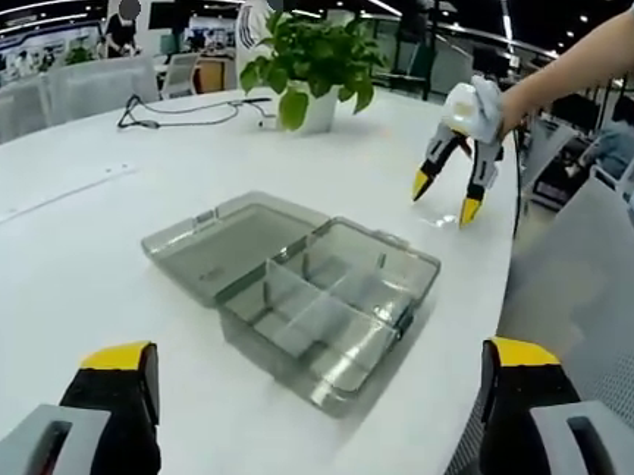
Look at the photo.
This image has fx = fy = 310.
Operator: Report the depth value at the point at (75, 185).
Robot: ~15.5 in.
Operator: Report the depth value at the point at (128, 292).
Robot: ~9.7 in.
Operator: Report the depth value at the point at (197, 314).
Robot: ~9.6 in.
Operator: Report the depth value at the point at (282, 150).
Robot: ~23.6 in.
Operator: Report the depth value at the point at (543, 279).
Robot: ~10.9 in.
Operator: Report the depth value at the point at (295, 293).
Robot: ~9.4 in.
